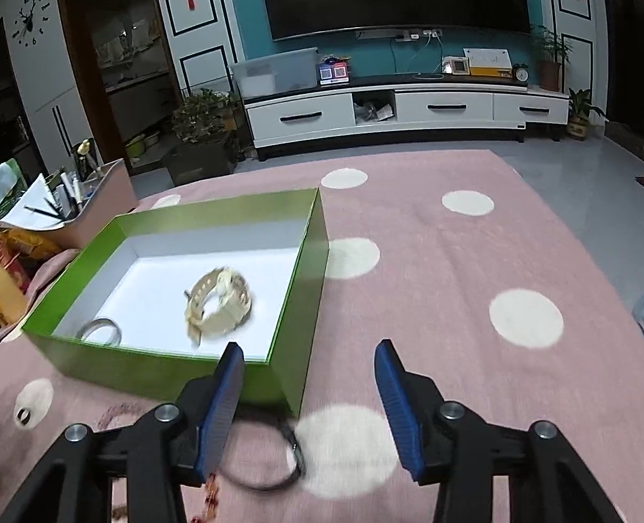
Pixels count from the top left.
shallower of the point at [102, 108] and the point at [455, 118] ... The point at [455, 118].
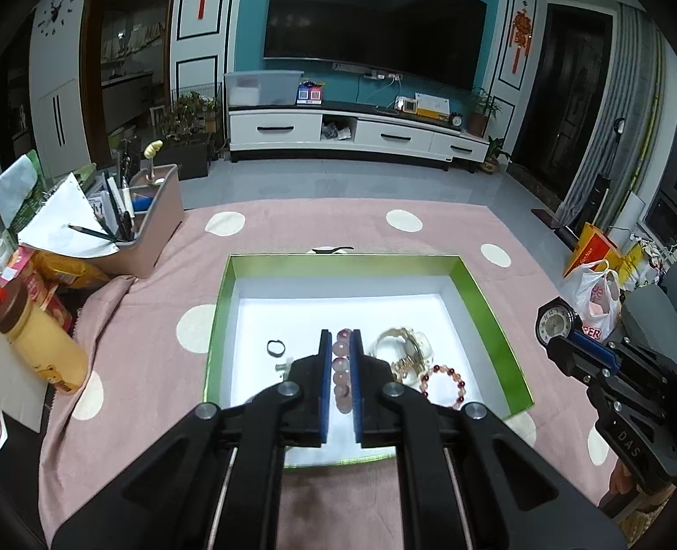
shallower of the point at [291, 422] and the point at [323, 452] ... The point at [291, 422].
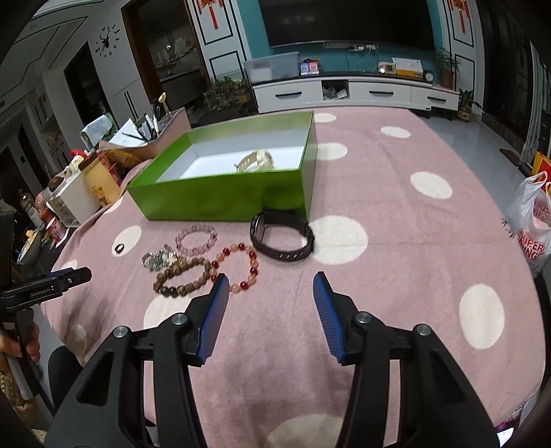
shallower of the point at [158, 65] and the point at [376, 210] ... The point at [376, 210].
